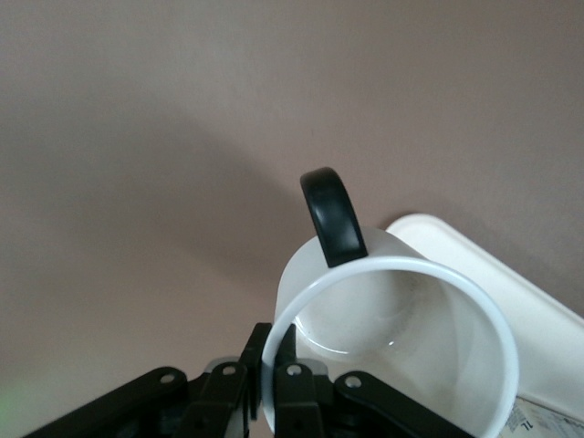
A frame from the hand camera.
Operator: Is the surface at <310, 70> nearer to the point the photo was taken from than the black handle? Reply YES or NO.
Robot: NO
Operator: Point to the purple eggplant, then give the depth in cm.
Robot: No purple eggplant visible
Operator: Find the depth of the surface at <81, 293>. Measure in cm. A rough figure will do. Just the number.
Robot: 38
